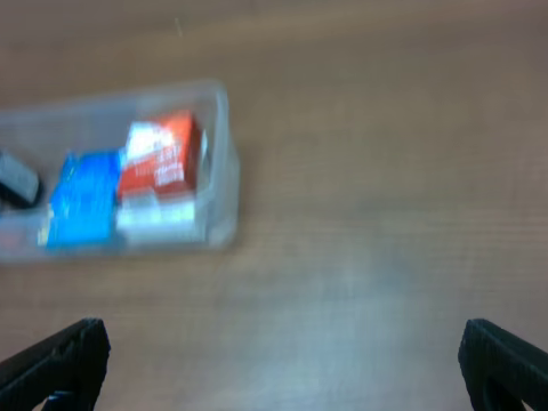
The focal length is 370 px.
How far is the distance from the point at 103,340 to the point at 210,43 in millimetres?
542

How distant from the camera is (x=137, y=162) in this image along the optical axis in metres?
0.360

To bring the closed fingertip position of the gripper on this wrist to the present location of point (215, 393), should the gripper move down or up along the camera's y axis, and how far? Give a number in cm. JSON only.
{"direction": "down", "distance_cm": 12.4}

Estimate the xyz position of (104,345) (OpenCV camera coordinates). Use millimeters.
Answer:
(-44, 37, 97)

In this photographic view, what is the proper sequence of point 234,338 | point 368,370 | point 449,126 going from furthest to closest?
1. point 449,126
2. point 234,338
3. point 368,370

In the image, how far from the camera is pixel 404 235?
0.351 meters

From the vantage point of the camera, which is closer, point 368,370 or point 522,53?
point 368,370

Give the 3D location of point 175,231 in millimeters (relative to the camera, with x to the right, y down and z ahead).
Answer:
(-95, 25, 358)

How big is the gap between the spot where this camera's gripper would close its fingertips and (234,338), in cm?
25.4

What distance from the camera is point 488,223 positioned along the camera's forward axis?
1.126 ft

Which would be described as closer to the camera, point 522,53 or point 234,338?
point 234,338

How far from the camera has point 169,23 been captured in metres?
0.598

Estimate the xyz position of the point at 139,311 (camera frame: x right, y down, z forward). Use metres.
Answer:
(-0.130, 0.103, 0.360)

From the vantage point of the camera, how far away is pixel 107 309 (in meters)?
0.367

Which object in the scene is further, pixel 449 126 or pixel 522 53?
pixel 522 53

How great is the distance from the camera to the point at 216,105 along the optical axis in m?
0.371

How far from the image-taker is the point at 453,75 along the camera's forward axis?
17.38 inches

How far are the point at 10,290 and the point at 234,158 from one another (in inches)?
10.99

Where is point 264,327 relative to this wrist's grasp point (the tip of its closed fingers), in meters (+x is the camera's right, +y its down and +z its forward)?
(-0.010, 0.074, 0.237)

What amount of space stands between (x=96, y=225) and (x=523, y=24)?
22.23 inches

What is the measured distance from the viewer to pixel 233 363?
0.321 m

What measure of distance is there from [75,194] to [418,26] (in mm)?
479

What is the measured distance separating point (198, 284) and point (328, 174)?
178 mm

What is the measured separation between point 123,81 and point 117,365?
0.398 meters

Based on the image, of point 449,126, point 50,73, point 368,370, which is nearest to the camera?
point 368,370

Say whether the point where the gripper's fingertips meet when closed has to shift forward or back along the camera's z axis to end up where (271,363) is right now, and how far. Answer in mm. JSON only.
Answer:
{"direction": "forward", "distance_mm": 221}

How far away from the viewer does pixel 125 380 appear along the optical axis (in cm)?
32.9
